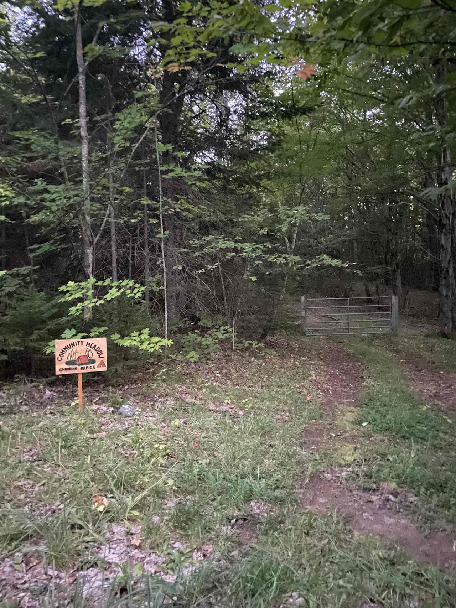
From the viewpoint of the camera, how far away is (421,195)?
5395mm

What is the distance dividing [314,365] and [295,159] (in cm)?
611

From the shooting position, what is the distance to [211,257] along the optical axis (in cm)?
938

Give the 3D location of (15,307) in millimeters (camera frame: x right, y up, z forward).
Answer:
(-3430, -63, 6055)

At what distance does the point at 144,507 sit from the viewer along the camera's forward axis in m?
3.37

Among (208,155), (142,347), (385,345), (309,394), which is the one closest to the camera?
(142,347)

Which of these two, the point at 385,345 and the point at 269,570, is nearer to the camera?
the point at 269,570

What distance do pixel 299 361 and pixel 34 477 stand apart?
708 cm

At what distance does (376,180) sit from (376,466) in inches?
429

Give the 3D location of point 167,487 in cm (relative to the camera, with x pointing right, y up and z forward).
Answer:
(-59, -179, 367)

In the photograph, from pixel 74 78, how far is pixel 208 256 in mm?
4537

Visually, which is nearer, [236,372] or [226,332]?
[236,372]

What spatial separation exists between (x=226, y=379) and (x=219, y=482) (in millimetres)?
3876

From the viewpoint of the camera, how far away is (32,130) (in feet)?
20.3

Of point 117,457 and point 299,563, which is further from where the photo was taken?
point 117,457

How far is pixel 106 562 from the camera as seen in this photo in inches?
106

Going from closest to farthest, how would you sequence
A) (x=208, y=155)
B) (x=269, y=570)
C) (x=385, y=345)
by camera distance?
1. (x=269, y=570)
2. (x=208, y=155)
3. (x=385, y=345)

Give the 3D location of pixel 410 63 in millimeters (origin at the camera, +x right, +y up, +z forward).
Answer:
(3700, 4880, 7613)

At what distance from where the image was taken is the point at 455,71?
2.90m

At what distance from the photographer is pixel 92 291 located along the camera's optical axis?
5.77m

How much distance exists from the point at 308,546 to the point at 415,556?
0.81 metres

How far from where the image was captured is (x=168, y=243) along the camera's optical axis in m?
9.03

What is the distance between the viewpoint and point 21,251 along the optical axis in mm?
9867
